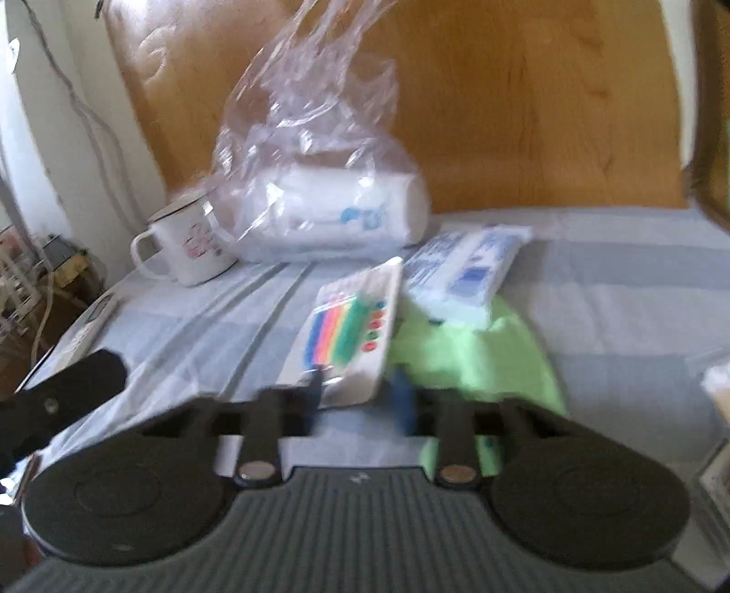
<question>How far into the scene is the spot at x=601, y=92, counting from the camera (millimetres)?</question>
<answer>Roughly 239 millimeters.</answer>
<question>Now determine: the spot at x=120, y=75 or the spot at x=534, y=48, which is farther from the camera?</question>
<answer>The spot at x=120, y=75.</answer>
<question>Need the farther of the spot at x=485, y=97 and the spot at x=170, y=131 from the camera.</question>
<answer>The spot at x=170, y=131.</answer>
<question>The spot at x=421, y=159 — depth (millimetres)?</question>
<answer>Roughly 364 millimeters.</answer>
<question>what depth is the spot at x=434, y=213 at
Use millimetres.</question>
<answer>Roughly 351 millimeters.</answer>
